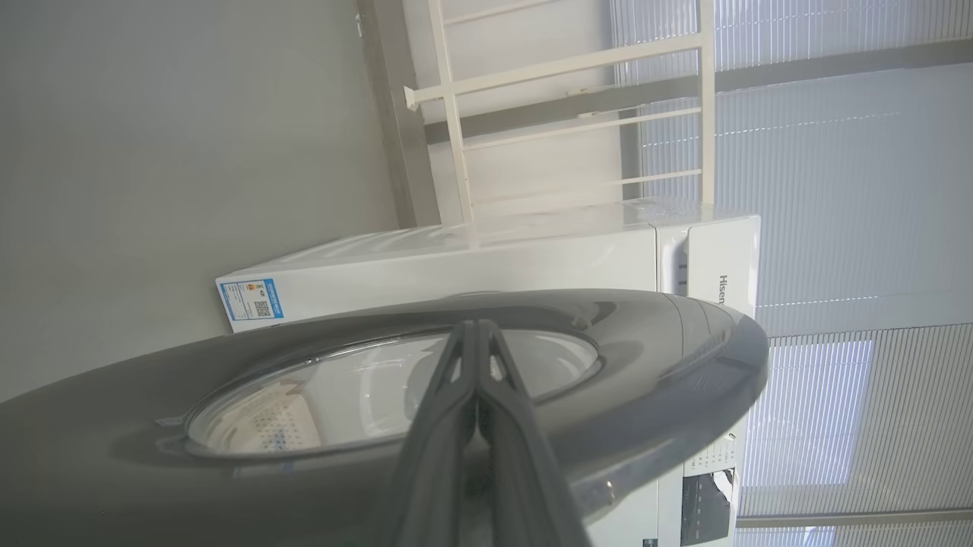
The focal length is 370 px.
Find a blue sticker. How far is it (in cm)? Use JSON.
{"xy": [251, 301], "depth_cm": 61.0}
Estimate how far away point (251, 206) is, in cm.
67.5
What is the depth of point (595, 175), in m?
1.202
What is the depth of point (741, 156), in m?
1.159
